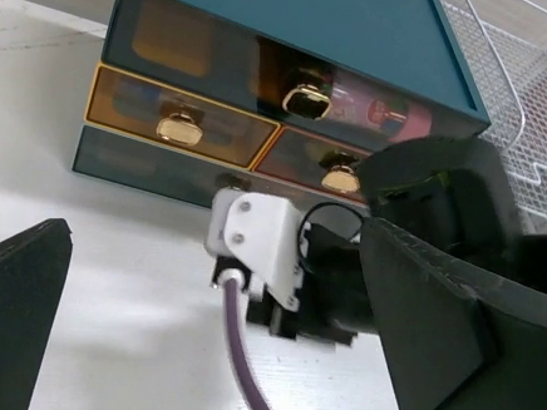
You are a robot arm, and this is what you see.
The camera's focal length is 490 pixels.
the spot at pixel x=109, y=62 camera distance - 36.2 cm.
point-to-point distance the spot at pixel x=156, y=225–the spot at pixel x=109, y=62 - 18.7 cm.
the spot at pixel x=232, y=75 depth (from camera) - 38.2 cm.
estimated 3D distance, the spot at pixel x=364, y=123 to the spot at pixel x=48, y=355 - 32.7 cm.
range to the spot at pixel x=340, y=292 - 31.4 cm.
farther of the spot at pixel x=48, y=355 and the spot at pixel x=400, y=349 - The spot at pixel x=48, y=355.
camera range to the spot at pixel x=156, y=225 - 49.6 cm.
